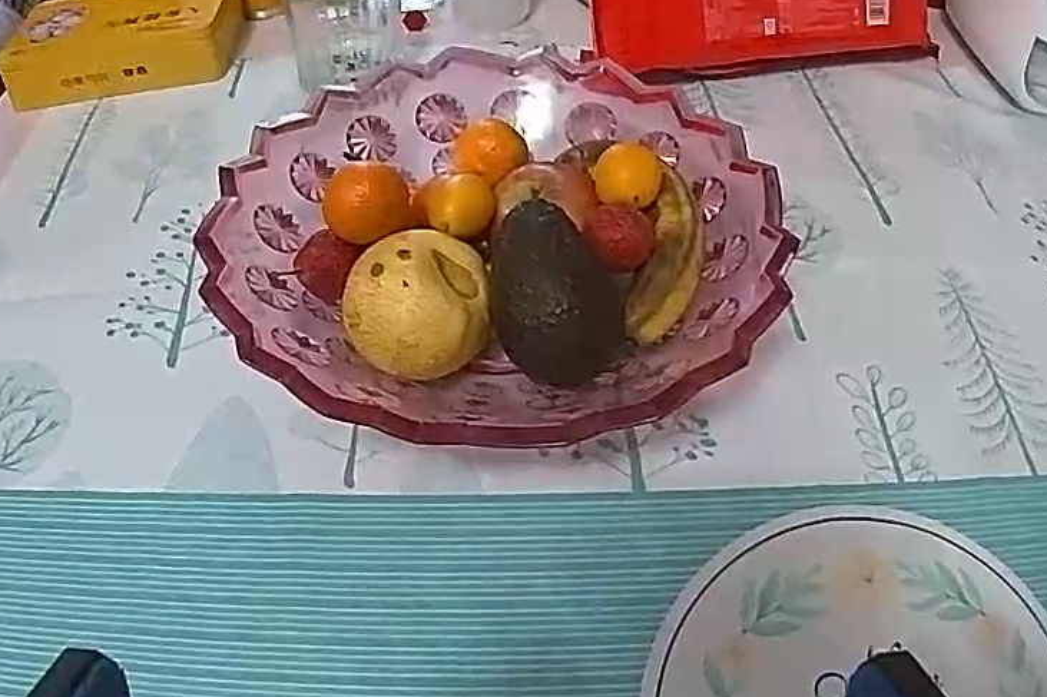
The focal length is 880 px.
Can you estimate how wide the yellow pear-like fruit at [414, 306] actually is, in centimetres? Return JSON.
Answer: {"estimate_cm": 6.6}
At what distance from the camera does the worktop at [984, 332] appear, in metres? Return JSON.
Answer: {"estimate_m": 0.434}
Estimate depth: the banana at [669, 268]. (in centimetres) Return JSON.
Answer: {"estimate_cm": 39.1}
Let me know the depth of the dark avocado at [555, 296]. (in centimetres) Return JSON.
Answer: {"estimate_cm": 36.6}
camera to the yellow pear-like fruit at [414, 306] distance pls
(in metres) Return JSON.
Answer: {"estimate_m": 0.366}
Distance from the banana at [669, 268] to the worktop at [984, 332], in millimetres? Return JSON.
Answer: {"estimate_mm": 203}
